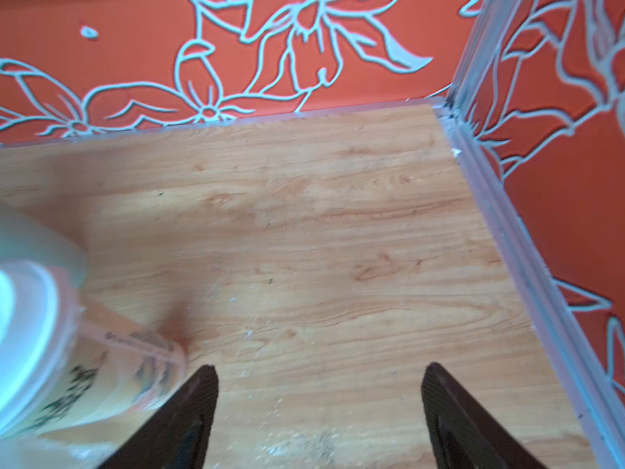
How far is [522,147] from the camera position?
0.374m

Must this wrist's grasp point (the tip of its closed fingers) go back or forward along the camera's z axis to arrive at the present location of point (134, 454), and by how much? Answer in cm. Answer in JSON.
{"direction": "back", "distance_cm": 3.4}

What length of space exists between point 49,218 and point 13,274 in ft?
1.123

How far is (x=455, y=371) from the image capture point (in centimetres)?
26.4

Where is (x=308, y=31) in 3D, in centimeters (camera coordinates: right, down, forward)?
(-0.6, -28.6, 39.1)

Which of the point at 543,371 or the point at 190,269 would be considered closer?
the point at 543,371

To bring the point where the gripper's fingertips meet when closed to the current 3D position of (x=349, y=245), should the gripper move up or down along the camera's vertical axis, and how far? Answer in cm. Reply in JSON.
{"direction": "up", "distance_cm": 3.6}

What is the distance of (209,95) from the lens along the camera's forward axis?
1.500 feet

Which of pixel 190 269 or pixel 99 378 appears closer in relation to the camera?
pixel 99 378

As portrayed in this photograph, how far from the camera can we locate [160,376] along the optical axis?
9.19 inches

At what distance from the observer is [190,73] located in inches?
16.80

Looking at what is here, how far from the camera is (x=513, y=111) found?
382 mm

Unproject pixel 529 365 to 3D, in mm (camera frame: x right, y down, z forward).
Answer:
(221, 124, 262)

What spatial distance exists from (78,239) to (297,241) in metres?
0.301

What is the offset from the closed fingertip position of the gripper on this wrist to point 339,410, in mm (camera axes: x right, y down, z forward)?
(23, 109, 160)

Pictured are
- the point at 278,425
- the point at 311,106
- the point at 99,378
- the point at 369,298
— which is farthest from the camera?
the point at 311,106

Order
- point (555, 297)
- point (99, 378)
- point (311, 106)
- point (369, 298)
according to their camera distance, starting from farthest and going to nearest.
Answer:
point (311, 106) > point (555, 297) > point (369, 298) > point (99, 378)

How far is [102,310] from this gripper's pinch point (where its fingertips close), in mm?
165

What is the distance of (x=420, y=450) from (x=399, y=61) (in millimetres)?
500

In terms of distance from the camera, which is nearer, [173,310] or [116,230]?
[173,310]

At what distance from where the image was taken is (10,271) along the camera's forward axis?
0.450ft

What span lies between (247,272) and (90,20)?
1.272 feet

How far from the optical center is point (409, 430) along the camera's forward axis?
9.62 inches

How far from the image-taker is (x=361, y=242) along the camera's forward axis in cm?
33.9

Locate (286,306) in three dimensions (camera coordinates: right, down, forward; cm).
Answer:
(-3.0, 7.7, 30.7)

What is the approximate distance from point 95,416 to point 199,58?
43.5 cm

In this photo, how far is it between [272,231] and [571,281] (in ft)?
1.278
